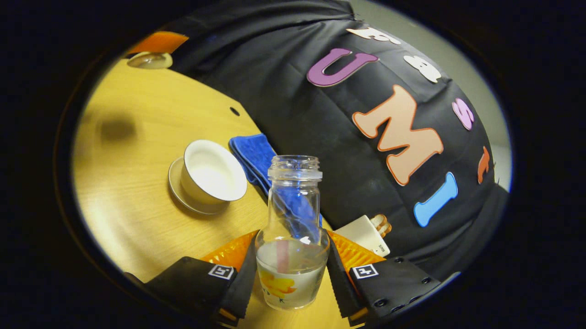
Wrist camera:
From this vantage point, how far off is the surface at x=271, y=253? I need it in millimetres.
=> 90 millimetres
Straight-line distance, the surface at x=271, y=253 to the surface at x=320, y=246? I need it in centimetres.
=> 4 centimetres
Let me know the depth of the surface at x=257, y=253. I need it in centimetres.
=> 10 centimetres
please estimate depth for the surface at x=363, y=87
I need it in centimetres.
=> 39 centimetres
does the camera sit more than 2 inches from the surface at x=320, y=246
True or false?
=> True
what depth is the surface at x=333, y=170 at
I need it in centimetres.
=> 53 centimetres
